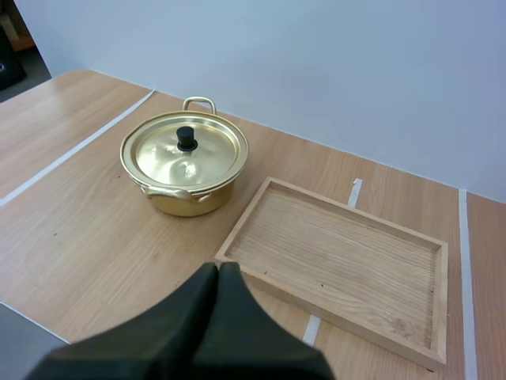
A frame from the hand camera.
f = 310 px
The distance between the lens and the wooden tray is 38 cm.
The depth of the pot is 40 cm.
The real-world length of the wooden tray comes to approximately 26 cm.
